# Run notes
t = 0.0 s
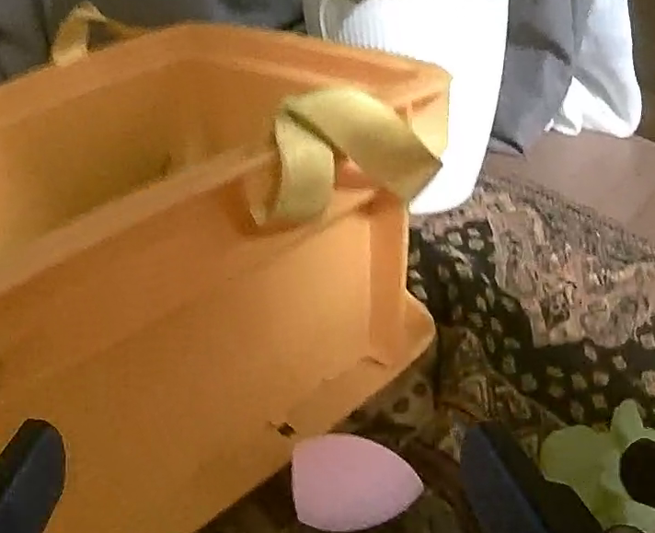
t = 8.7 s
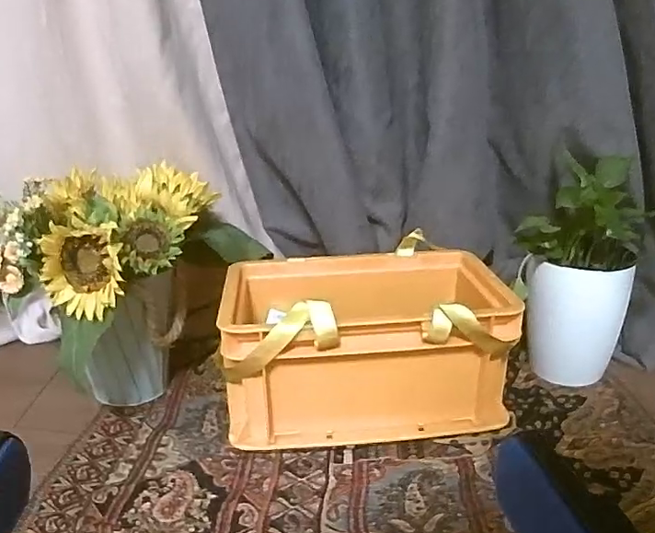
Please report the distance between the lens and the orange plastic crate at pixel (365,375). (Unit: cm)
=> Around 52.9 cm.
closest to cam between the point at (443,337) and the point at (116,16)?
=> The point at (443,337).
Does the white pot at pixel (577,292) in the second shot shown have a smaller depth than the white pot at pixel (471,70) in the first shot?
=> No.
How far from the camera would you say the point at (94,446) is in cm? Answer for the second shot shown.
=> Around 54.6 cm.
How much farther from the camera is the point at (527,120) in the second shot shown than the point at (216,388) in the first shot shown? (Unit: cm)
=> 51.0 cm.
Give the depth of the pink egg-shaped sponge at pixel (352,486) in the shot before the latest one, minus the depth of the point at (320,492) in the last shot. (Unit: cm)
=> -29.3 cm.
